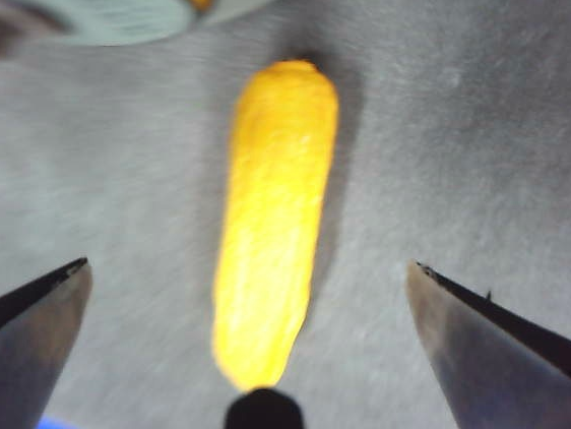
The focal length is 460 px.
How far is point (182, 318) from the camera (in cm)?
22.7
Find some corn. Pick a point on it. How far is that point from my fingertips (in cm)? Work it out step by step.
Where the fingertips would meet: at (257, 272), depth ≈ 13.4 cm
Corn: at (274, 226), depth ≈ 17.5 cm
Ahead = object depth - fingertip depth = 17.5 - 13.4 = 4.1 cm
Right of the fingertips ≈ 0.7 cm
Down from the fingertips ≈ -1.0 cm
Straight-line distance = √(ahead² + right² + down²) = √(4.1² + 0.7² + (-1.0)²) = 4.3 cm
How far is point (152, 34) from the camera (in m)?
0.15
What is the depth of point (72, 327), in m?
0.12
